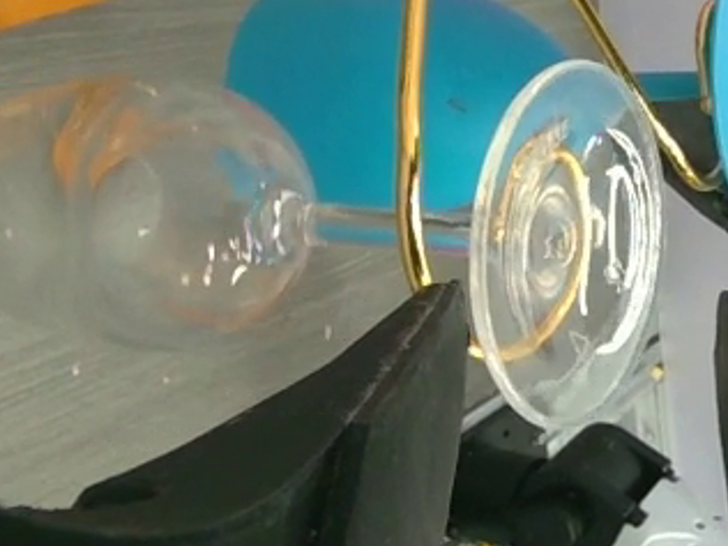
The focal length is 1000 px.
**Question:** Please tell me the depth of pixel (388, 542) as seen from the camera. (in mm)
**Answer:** 96

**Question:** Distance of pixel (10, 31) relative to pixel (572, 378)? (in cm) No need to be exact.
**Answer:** 36

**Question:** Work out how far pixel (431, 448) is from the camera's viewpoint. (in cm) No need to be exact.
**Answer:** 12

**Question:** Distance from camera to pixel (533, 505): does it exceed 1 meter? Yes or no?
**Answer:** no

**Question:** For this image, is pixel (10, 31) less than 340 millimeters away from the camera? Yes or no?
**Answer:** no

